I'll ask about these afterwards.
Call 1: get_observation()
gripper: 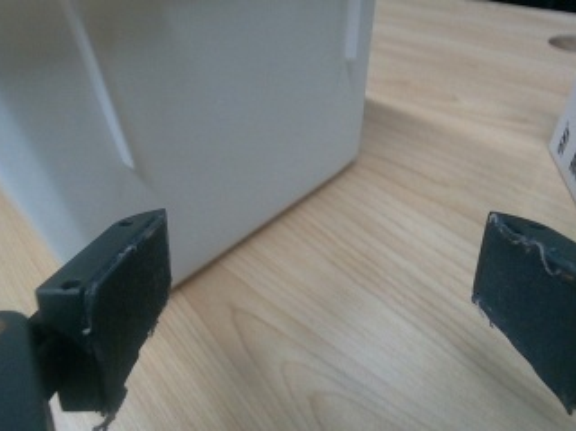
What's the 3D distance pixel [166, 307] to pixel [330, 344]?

6.7 centimeters

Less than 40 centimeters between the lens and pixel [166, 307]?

Yes

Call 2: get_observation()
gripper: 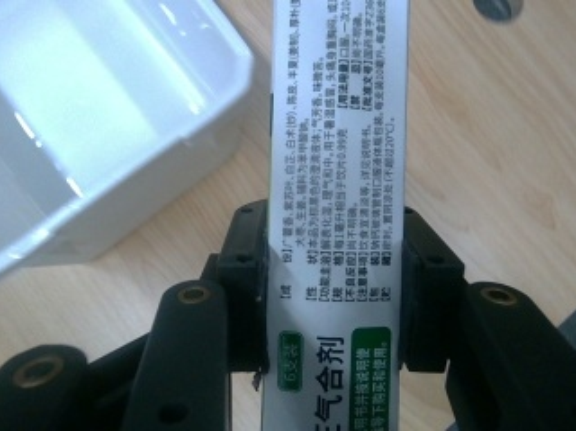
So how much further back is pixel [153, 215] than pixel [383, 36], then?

21.8 centimeters

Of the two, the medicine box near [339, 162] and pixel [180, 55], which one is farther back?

Pixel [180, 55]

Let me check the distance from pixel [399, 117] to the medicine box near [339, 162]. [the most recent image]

1.6 centimeters

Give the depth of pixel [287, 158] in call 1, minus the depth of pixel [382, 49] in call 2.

8.8 centimeters

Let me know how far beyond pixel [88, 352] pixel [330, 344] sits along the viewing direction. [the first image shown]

8.0 centimeters

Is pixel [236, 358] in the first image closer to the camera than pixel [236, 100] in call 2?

Yes

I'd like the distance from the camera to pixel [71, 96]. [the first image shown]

9.7 centimeters

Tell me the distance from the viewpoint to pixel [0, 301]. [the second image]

28.4 centimeters

